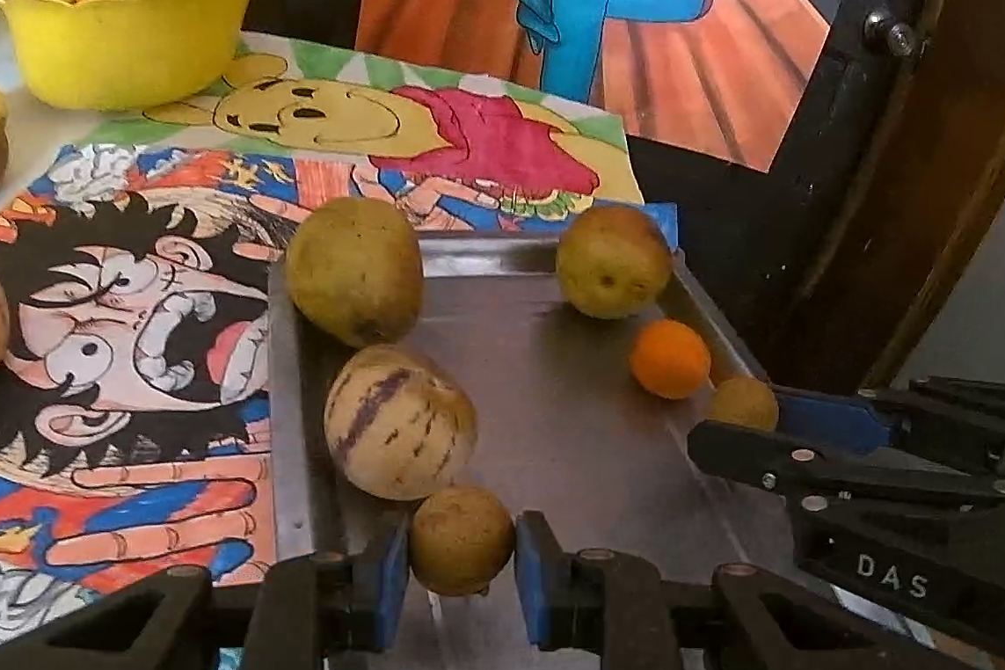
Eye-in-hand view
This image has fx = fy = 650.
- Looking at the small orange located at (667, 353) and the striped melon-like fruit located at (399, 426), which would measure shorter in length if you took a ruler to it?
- the small orange
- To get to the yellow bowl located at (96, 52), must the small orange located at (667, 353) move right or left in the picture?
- left
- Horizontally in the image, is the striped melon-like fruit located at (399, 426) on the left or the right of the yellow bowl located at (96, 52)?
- right
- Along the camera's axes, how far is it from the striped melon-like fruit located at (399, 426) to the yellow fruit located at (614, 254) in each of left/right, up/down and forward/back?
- right by 8.2 cm, up by 6.4 cm and forward by 8.3 cm
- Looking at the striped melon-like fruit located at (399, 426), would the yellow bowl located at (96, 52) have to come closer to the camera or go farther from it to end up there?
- closer
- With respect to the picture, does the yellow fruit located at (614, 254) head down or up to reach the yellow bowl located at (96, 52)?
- up
